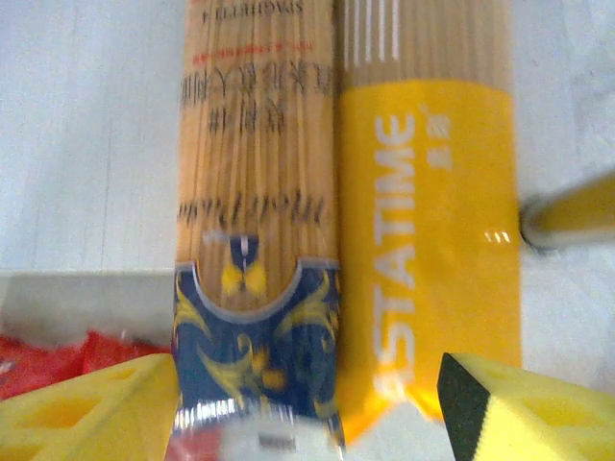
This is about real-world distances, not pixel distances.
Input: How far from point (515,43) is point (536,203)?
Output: 86 mm
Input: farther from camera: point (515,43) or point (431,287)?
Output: point (515,43)
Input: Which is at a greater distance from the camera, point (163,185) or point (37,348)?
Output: point (37,348)
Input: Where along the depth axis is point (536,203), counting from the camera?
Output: 167 mm
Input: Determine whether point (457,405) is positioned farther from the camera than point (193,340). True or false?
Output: false
